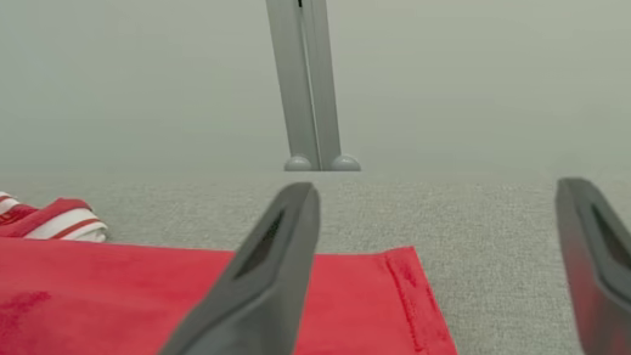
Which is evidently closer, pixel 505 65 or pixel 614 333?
pixel 614 333

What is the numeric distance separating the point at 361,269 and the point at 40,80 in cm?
71.9

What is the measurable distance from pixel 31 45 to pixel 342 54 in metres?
0.429

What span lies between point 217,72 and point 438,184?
448 mm

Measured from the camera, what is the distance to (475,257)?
0.357 m

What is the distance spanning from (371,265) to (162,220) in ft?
0.602

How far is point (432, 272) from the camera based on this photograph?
0.348m

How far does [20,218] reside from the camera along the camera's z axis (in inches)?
15.70

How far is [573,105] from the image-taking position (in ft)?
2.351

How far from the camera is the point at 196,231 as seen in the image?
42.7 cm

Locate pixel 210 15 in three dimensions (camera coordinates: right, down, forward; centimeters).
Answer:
(-13.0, -20.7, 78.5)

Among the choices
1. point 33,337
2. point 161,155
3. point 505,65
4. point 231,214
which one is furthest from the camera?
point 161,155

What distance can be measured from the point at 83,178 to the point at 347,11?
365 millimetres

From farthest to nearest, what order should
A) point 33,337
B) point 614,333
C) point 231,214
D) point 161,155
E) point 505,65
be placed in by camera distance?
point 161,155 → point 505,65 → point 231,214 → point 33,337 → point 614,333

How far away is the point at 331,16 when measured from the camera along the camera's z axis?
0.747 m

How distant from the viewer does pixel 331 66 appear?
0.777m

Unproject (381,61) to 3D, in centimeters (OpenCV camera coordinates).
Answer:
(8.4, -14.8, 75.6)

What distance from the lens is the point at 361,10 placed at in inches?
28.85

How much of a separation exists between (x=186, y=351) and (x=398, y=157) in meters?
0.741

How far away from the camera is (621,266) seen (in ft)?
0.264

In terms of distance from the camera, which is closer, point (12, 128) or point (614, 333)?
point (614, 333)

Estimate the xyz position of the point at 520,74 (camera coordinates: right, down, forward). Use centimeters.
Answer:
(25.6, -12.8, 71.7)

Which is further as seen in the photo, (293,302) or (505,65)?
(505,65)
